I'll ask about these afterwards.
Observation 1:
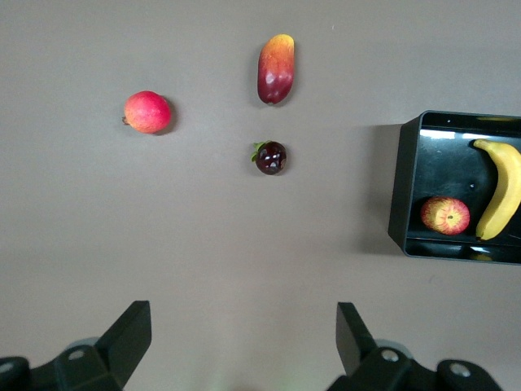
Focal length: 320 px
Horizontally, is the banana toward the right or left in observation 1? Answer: right
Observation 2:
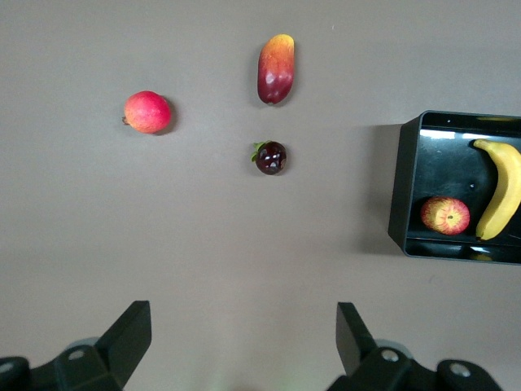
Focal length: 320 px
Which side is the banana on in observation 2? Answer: right
